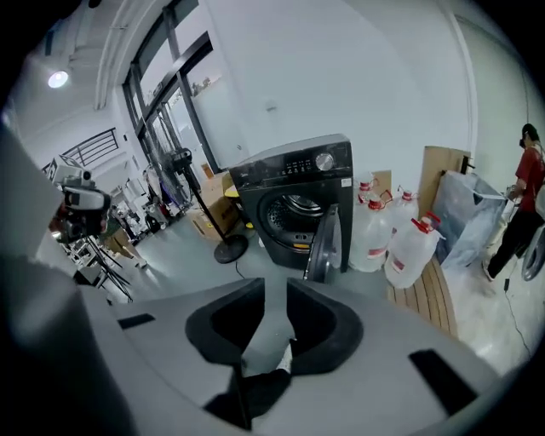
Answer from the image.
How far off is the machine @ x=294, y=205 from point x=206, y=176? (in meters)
The distance from point x=206, y=176 to the machine @ x=294, y=205 is 1.62 m.
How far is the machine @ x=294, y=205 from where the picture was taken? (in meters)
From the lens, the machine @ x=294, y=205 is about 0.74 m away.
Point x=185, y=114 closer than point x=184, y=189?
Yes
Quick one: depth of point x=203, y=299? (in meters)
The depth of point x=203, y=299 is 0.06 m.
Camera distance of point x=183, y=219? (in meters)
The camera sees point x=183, y=219 at a depth of 2.73 m.
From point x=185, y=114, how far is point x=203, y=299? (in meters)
The direct distance between point x=185, y=114 and point x=203, y=299 works out to 2.75 m.
